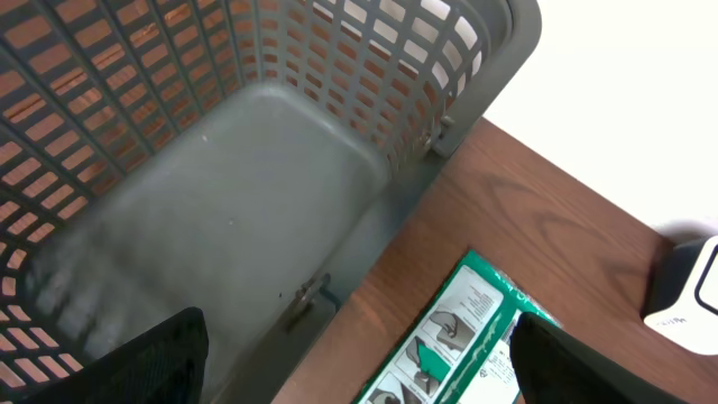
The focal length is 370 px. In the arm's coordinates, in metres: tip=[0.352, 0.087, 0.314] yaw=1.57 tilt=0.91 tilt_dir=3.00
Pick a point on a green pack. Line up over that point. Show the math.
Green pack: at (450, 336)
Going straight down, the gripper lands at: (304, 363)
Offset right in the image: about 0.159 m
Offset up in the image: about 0.029 m
Image right, in the arm's axes = (cos(yaw), sin(yaw)) = (cos(1.57), sin(1.57)) = (0.001, 1.000)
Image up, in the arm's axes = (-sin(yaw), cos(yaw)) = (-1.000, 0.001)
Move = offset right * image right + offset up * image up = 0.159 * (0.001, 1.000) + 0.029 * (-1.000, 0.001) = (-0.029, 0.159) m
Goal = tip + move = (0.352, 0.087) + (-0.029, 0.159) = (0.323, 0.246) m
Length of the move = sqrt((-0.029)^2 + 0.159^2) = 0.162 m
Lined up already (within 0.02 m)? 0.162 >= 0.02, so no
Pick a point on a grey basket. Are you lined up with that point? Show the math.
Grey basket: at (258, 168)
Going straight down, the gripper lands at: (304, 363)
Offset right in the image: about -0.071 m
Offset up in the image: about 0.220 m
Image right, in the arm's axes = (cos(yaw), sin(yaw)) = (cos(1.57), sin(1.57)) = (0.001, 1.000)
Image up, in the arm's axes = (-sin(yaw), cos(yaw)) = (-1.000, 0.001)
Move = offset right * image right + offset up * image up = -0.071 * (0.001, 1.000) + 0.220 * (-1.000, 0.001) = (-0.220, -0.071) m
Goal = tip + move = (0.352, 0.087) + (-0.220, -0.071) = (0.132, 0.016) m
Length of the move = sqrt((-0.220)^2 + (-0.071)^2) = 0.231 m
Lined up (within 0.02 m)? 0.231 >= 0.02, so no
